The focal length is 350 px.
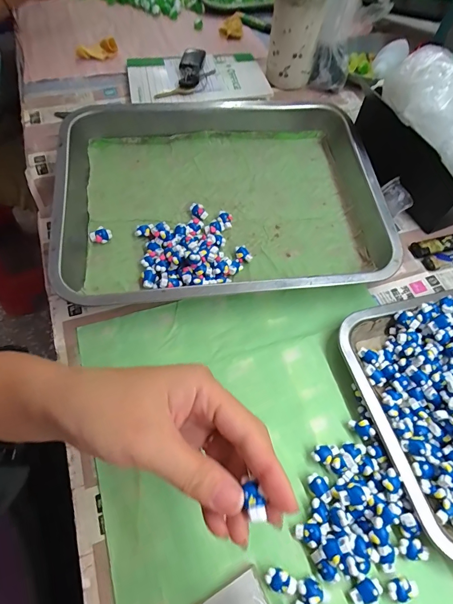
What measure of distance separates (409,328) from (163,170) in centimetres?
33.4

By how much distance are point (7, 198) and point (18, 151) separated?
0.117 m

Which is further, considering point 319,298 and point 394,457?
point 319,298

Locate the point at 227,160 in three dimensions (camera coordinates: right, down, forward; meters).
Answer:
(0.001, -0.184, 0.452)

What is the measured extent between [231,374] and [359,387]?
0.382ft

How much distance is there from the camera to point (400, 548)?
0.258 m

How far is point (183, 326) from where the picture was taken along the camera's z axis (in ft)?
1.151

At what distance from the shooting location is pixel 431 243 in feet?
1.328

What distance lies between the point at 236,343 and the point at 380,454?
0.510 feet

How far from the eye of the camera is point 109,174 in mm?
446

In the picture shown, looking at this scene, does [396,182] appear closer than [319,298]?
No

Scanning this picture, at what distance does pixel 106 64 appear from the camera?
56.9 cm

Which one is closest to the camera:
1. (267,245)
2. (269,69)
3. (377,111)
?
(267,245)

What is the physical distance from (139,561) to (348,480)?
6.64 inches

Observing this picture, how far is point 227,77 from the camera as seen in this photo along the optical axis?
1.684ft

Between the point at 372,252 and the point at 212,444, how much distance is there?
0.282 meters

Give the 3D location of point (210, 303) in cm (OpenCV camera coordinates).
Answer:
(-1.7, 0.2, 36.5)

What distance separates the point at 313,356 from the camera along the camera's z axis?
33.9cm

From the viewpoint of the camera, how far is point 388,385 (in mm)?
320

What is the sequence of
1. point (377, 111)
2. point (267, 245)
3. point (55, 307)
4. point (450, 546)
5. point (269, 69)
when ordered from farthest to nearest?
point (269, 69) > point (377, 111) > point (267, 245) > point (55, 307) > point (450, 546)

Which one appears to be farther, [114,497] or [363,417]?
[363,417]

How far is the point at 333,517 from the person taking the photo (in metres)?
0.259

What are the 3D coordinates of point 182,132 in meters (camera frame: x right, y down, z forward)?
(-0.058, -0.222, 0.455)
